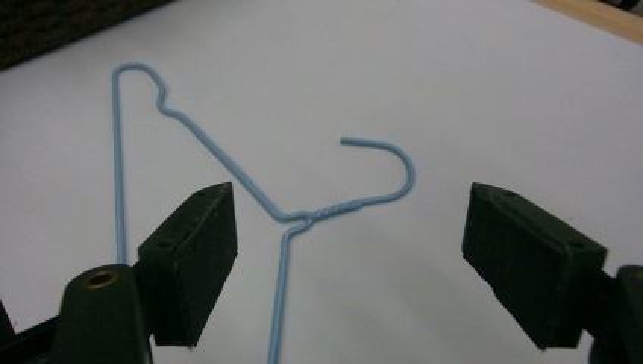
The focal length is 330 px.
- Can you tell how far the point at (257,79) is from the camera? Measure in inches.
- Roughly 10.9in.
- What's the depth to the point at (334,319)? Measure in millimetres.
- 176mm, roughly.
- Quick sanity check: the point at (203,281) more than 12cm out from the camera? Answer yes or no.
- no
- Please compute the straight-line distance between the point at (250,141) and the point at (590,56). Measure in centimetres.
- Estimated: 30.4cm.
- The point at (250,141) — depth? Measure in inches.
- That's 9.5in.
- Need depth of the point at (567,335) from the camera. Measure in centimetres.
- It's about 6.9cm away.
